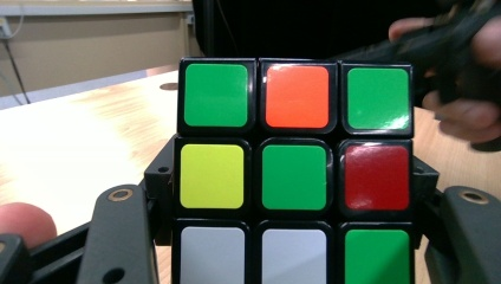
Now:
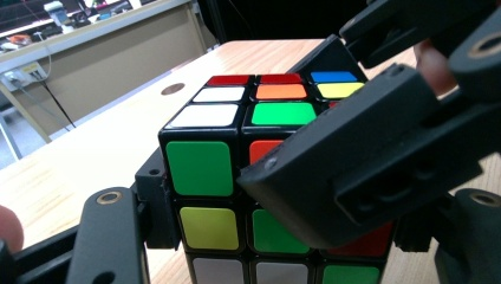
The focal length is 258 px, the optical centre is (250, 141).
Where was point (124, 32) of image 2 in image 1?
[112, 19]
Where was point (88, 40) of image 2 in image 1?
[70, 14]
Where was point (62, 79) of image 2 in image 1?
[27, 44]
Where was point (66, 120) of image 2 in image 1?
[19, 87]
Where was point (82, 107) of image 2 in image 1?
[42, 79]
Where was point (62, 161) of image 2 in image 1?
[46, 125]
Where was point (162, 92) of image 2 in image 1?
[160, 87]
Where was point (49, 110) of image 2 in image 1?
[0, 72]
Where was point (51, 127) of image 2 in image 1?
out of view
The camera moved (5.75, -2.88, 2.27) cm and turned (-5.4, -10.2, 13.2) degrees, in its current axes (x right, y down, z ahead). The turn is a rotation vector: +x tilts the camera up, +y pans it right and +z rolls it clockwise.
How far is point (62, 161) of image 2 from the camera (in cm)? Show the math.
In image 1: (46, 125)
Lens distortion: small
Corrected for the turn = (46, 125) rotated by (5.4, 10.2, -13.2) degrees = (110, 141)
Parallax in x = 110 − 62 = 48 px
Pixels from centre = 110 − 250 = -140 px
Depth = (focal length × move right − pixels from centre × move ahead) ÷ parallax = (258 × 5.75 − (-140) × 2.27) ÷ 48 = (1483.5 − (-317.8)) ÷ 48 = 1801.3 ÷ 48 = 37.5 cm
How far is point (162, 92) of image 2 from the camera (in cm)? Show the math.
In image 1: (160, 87)
Lens distortion: small
Corrected for the turn = (160, 87) rotated by (5.4, 10.2, -13.2) degrees = (195, 81)
Parallax in x = 195 − 162 = 33 px
Pixels from centre = 195 − 250 = -55 px
Depth = (focal length × move right − pixels from centre × move ahead) ÷ parallax = (258 × 5.75 − (-55) × 2.27) ÷ 33 = (1483.5 − (-124.85)) ÷ 33 = 1608.35 ÷ 33 = 48.7 cm
